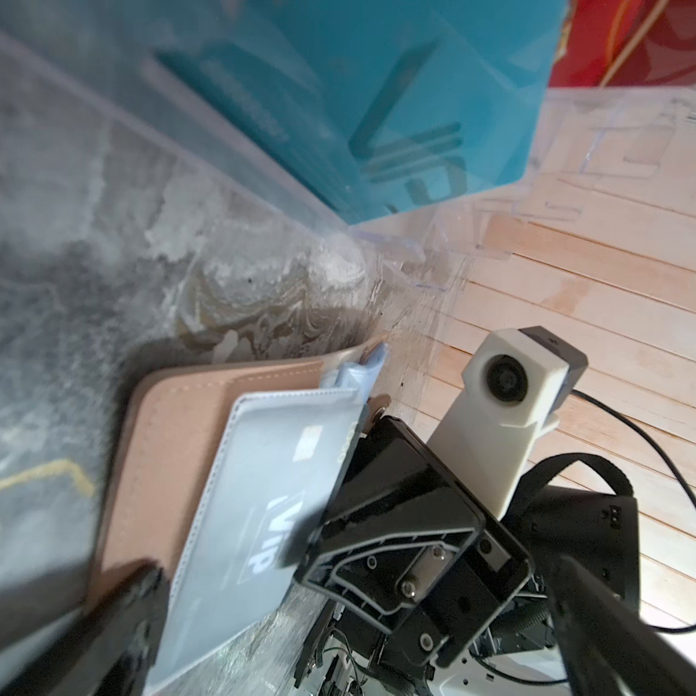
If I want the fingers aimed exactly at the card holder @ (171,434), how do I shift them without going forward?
39 millimetres left and 37 millimetres up
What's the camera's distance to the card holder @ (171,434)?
Roughly 82 millimetres
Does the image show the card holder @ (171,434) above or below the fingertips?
Above
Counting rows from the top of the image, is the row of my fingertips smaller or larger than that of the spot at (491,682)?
Smaller
